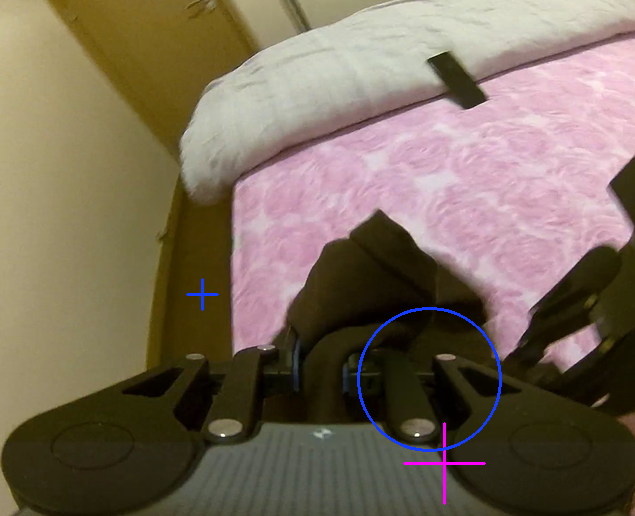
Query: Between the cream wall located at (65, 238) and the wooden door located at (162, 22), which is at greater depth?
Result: wooden door
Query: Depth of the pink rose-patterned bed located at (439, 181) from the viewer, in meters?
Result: 0.558
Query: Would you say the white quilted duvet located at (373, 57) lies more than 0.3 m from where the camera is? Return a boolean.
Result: True
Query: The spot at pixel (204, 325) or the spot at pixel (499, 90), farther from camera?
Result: spot at pixel (204, 325)
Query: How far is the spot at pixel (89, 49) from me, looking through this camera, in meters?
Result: 1.340
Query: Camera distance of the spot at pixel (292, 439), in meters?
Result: 0.060
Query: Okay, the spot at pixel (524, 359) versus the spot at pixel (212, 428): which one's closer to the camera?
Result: spot at pixel (212, 428)
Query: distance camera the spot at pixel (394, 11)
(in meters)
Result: 0.806
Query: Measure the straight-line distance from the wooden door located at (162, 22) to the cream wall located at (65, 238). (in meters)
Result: 1.376
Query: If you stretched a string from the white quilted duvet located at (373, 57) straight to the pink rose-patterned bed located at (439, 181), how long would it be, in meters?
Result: 0.405
